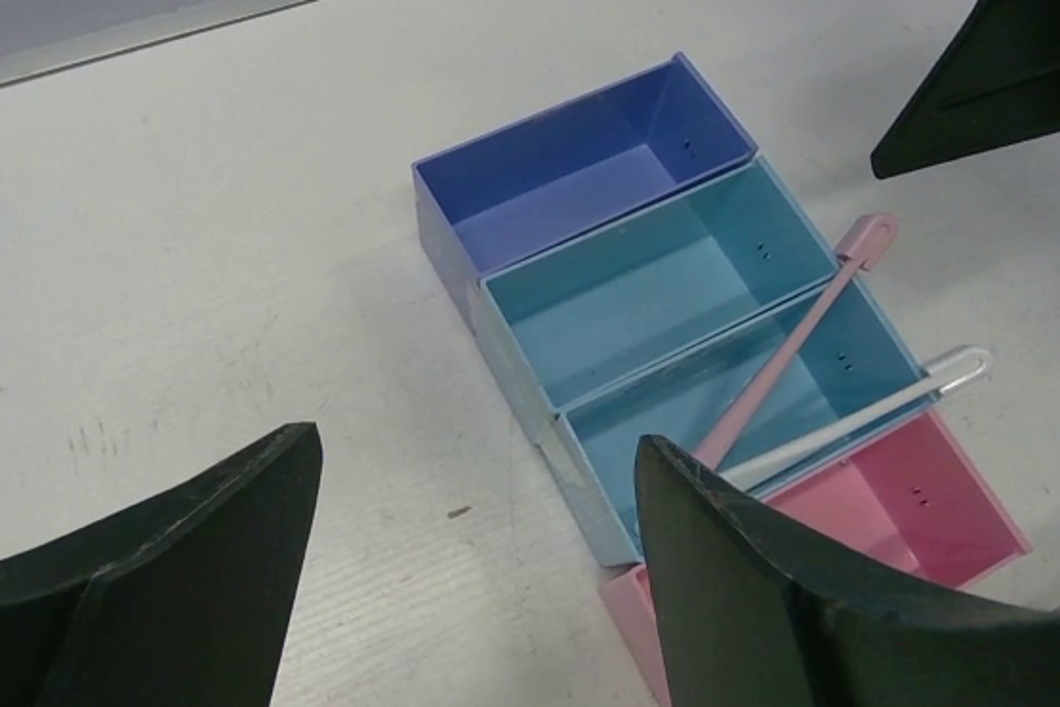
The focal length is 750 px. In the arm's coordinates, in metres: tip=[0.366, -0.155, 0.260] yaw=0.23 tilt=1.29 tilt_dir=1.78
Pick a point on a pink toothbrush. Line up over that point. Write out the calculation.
Pink toothbrush: at (866, 242)
Going straight down, the gripper lands at: (453, 588)
Gap right in the picture ≈ 0.189 m
Gap up in the picture ≈ 0.151 m
Picture right, in the arm's axes = (cos(yaw), sin(yaw)) = (cos(0.23), sin(0.23)) = (0.974, 0.228)
Picture up, in the arm's axes = (-sin(yaw), cos(yaw)) = (-0.228, 0.974)
Move = gap right × picture right + gap up × picture up = 0.189 × (0.974, 0.228) + 0.151 × (-0.228, 0.974) = (0.150, 0.190) m
Goal = tip + move = (0.366, -0.155) + (0.150, 0.190) = (0.516, 0.035) m
Length of the move = √(0.150² + 0.190²) = 0.242 m
Already lined up (within 0.02 m)? 0.242 ≥ 0.02, so no
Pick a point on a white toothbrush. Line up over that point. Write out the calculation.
White toothbrush: at (954, 370)
Going straight down, the gripper lands at: (453, 588)
Gap right in the picture ≈ 0.223 m
Gap up in the picture ≈ 0.089 m
Picture right, in the arm's axes = (cos(yaw), sin(yaw)) = (cos(0.23), sin(0.23)) = (0.974, 0.228)
Picture up, in the arm's axes = (-sin(yaw), cos(yaw)) = (-0.228, 0.974)
Move = gap right × picture right + gap up × picture up = 0.223 × (0.974, 0.228) + 0.089 × (-0.228, 0.974) = (0.197, 0.138) m
Goal = tip + move = (0.366, -0.155) + (0.197, 0.138) = (0.563, -0.017) m
Length of the move = √(0.197² + 0.138²) = 0.241 m
Already lined up (within 0.02 m)? 0.241 ≥ 0.02, so no
